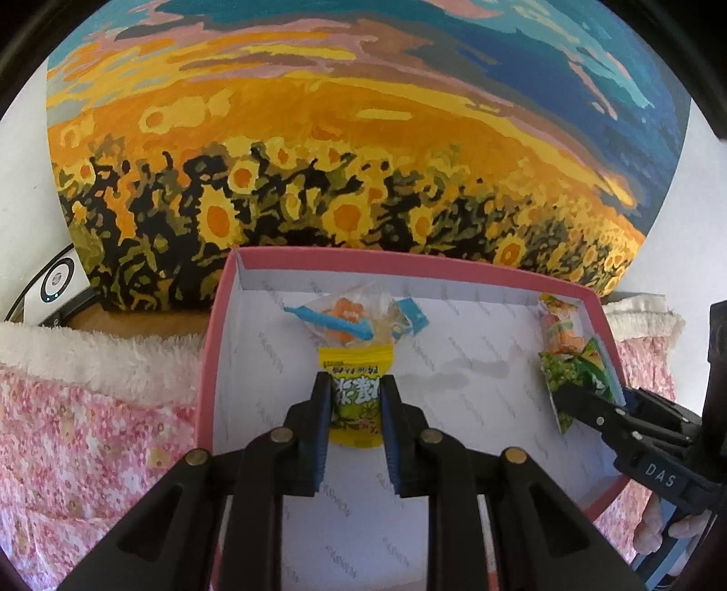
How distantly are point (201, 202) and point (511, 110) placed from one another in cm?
15.3

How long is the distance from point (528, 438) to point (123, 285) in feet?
0.871

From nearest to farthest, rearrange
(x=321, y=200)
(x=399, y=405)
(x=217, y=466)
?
(x=217, y=466) → (x=399, y=405) → (x=321, y=200)

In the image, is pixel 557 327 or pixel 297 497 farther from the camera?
pixel 557 327

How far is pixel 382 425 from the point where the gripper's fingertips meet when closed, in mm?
32

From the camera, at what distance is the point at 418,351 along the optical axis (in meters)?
0.146

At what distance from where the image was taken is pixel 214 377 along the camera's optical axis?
0.099 meters

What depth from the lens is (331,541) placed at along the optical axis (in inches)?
3.64

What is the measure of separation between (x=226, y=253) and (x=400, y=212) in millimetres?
90

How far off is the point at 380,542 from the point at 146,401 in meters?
0.125

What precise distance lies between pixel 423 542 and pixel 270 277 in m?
0.155

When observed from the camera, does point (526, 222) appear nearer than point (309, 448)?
No

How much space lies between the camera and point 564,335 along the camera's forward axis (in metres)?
0.154

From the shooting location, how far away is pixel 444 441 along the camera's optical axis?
7.4 centimetres

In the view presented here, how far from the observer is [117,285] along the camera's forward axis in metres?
0.125

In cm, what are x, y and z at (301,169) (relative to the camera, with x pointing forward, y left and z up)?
(10.7, 2.1, 6.0)

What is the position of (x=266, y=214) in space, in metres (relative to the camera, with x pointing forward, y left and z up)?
(0.119, 0.040, 0.044)

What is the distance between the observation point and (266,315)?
136 mm

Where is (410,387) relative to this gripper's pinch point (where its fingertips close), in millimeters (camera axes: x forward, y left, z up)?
(5, -30, -4)

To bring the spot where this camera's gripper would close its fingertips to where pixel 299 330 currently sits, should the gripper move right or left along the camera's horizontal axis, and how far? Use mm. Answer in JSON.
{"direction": "left", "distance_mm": 26}

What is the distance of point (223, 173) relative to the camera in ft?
0.329

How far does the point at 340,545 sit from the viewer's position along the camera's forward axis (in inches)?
3.61

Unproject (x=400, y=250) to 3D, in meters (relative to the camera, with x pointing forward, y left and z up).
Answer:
(0.146, -0.026, 0.032)

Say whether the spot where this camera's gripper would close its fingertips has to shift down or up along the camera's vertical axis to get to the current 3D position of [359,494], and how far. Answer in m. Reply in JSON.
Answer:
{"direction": "down", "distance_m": 0.049}

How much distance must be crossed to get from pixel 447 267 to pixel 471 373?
62 mm

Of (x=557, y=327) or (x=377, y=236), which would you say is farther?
(x=557, y=327)

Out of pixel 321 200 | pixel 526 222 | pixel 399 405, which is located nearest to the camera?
pixel 399 405
